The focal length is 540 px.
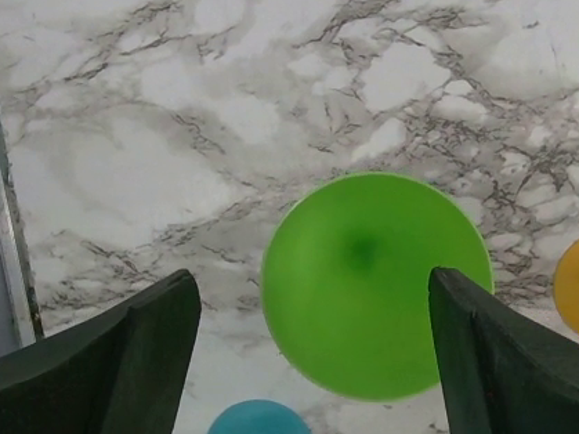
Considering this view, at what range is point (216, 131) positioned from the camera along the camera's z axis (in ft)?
1.180

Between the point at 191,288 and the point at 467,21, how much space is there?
0.280m

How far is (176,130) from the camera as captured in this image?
1.188 ft

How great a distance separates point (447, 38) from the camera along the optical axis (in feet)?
1.124

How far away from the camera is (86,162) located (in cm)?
36.8

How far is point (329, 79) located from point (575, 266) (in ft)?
0.667

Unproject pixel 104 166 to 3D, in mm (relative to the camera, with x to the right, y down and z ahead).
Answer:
(-121, -33, 368)

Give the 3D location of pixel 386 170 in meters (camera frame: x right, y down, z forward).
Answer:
(0.064, -0.030, 0.351)

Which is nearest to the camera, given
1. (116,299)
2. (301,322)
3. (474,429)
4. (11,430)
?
(11,430)

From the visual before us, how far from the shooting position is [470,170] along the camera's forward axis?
0.346 m

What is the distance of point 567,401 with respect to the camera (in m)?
0.061

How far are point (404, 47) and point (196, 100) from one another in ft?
0.457

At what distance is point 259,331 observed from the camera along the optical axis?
14.34 inches

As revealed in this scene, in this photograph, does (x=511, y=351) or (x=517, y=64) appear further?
(x=517, y=64)

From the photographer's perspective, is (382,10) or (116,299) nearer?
(382,10)

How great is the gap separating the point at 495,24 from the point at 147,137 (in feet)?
0.784

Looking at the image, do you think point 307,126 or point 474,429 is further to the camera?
point 307,126

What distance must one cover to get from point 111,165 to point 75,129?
0.033m

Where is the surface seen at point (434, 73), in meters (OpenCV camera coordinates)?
(0.095, -0.093, 0.345)

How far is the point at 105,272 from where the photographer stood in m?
0.371

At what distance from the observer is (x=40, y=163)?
37.1 centimetres

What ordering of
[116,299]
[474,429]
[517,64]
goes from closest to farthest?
[474,429] → [517,64] → [116,299]

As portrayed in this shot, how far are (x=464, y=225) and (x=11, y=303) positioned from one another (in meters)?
0.331
